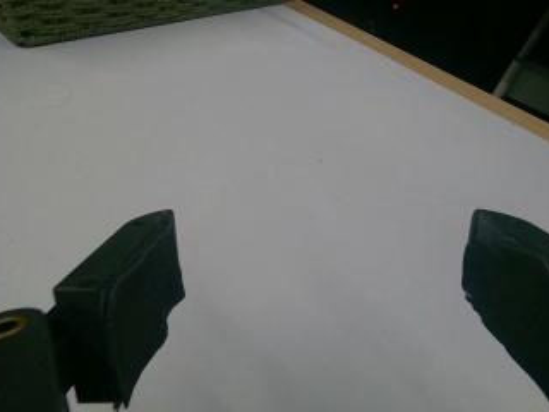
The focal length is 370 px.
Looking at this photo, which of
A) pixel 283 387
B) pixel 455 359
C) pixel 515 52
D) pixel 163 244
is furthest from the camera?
pixel 515 52

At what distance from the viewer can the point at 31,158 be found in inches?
9.24

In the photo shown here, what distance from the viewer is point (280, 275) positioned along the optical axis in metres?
0.20

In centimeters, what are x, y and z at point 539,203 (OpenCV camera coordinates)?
(21.2, -0.2, 28.9)

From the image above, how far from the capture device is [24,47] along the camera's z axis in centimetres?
32.6

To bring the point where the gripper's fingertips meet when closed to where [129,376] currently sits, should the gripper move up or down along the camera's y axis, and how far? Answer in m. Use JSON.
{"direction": "down", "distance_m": 0.025}

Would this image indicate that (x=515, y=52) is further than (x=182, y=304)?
Yes

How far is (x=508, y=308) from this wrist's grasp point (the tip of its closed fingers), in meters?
0.05

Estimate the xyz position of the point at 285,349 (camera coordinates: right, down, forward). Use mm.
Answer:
(5, 67, 175)

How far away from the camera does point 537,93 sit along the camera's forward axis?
1.43 m

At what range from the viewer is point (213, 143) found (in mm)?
274

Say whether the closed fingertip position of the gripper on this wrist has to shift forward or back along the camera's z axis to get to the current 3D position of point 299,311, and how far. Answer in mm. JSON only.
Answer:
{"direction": "forward", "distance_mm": 78}

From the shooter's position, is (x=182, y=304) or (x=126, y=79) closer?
(x=182, y=304)

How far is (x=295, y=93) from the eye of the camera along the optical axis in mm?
347

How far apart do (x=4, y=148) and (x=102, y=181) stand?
6.7 cm

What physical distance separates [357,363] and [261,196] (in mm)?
116

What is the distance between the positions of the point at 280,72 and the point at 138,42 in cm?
14.2

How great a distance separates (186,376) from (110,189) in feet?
0.40

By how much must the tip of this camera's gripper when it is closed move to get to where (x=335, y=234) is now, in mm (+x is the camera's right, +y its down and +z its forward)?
(25, 11, 119)

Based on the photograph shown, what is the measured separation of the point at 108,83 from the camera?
0.31 meters

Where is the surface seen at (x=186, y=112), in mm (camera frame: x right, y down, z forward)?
(-69, -74, 297)

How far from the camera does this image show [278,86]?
35.2 centimetres

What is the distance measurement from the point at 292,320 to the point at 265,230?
0.06 m

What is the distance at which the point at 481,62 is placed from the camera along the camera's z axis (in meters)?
1.49

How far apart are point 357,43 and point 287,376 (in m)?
0.42

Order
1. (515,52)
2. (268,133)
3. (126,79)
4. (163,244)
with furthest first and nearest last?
(515,52) → (126,79) → (268,133) → (163,244)
